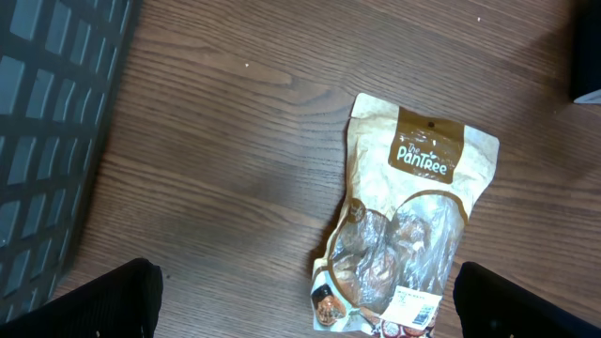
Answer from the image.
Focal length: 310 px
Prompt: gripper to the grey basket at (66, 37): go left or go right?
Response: left

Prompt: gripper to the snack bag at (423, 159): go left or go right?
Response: right

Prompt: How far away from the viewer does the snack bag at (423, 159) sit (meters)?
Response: 0.288 m

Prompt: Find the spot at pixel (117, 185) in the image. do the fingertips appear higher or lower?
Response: lower

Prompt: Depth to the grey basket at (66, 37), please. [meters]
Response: 0.173 m

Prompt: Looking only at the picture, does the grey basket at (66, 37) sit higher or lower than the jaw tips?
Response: higher

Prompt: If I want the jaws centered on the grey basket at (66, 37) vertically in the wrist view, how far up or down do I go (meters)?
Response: up by 0.064 m

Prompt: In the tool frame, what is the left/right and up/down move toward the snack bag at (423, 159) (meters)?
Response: right by 0.116 m and down by 0.046 m

